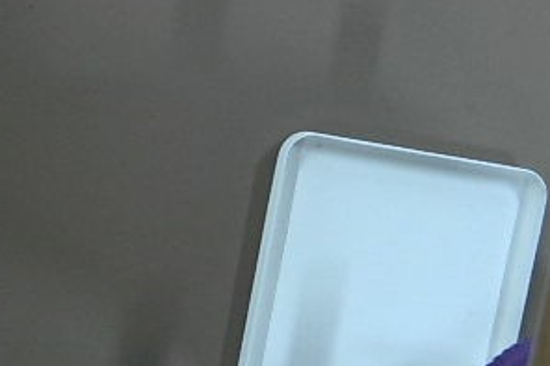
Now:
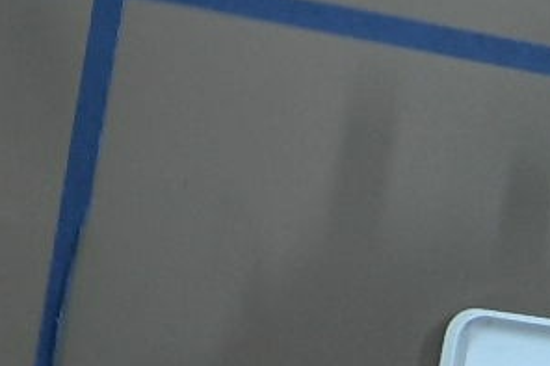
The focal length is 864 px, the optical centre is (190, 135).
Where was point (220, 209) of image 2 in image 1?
[64, 31]
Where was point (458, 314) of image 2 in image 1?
[290, 137]
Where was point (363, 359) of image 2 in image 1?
[200, 177]
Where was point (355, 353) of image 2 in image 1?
[194, 172]
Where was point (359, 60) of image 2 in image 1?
out of view
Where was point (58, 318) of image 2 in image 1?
out of view
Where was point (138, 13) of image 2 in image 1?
out of view
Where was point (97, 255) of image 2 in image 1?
out of view
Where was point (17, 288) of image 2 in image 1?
out of view
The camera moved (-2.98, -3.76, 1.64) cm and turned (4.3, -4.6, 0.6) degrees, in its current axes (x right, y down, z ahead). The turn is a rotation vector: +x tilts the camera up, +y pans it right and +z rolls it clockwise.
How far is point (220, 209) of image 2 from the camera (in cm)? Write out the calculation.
Match in image 1: (64, 31)
Lens distortion: small
Without the rotation = (64, 31) rotated by (-4.3, 4.6, -0.6) degrees = (134, 98)
Disparity in y = 98 - 209 = -111 px
Pixels from centre = 98 - 135 = -37 px
Depth = (focal length * move down - pixels from centre * move ahead) / disparity = (864 * (-3.76) - (-37) * 1.64) / (-111) = (-3248.64 - (-60.68)) / (-111) = -3187.96 / (-111) = 28.7 cm
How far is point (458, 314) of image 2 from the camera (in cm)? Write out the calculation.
Match in image 1: (290, 137)
Lens distortion: small
Without the rotation = (290, 137) rotated by (-4.3, 4.6, -0.6) degrees = (362, 201)
Disparity in y = 201 - 314 = -113 px
Pixels from centre = 201 - 135 = 66 px
Depth = (focal length * move down - pixels from centre * move ahead) / disparity = (864 * (-3.76) - 66 * 1.64) / (-113) = (-3248.64 - 108.24) / (-113) = -3356.88 / (-113) = 29.7 cm
